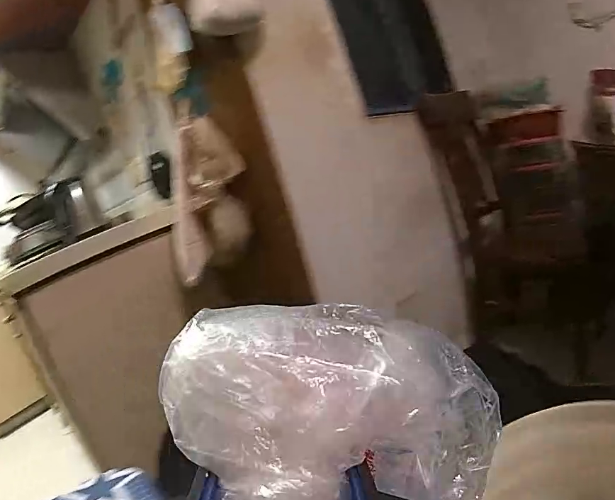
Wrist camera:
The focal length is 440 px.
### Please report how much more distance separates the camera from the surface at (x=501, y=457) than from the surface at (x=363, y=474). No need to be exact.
Roughly 19 cm farther from the camera.

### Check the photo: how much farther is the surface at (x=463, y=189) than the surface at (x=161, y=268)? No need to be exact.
About 34 cm.

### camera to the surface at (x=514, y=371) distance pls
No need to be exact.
Its depth is about 104 cm.

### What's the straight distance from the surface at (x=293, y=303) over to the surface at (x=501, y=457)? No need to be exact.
Roughly 72 cm.

